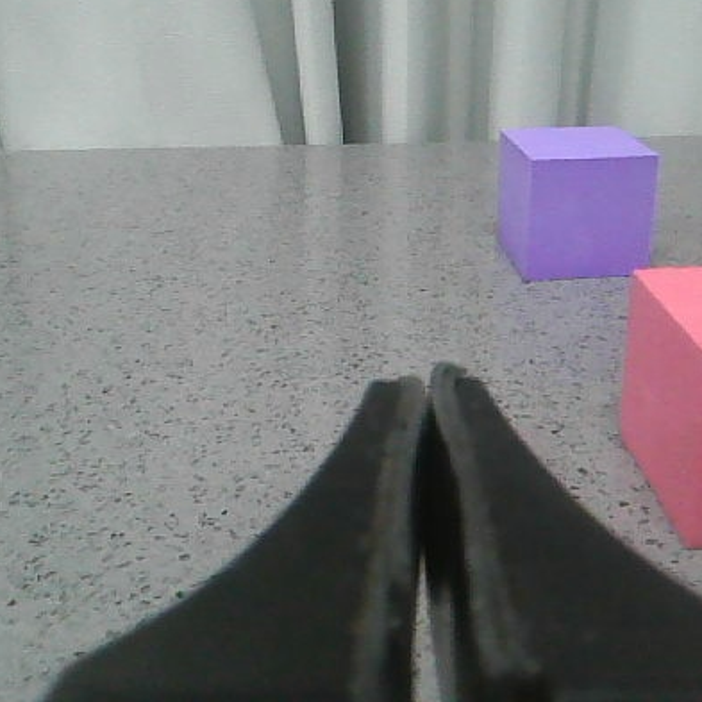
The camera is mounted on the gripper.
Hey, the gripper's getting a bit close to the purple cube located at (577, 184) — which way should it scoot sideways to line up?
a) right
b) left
a
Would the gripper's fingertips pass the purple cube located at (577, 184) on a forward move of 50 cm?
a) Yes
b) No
a
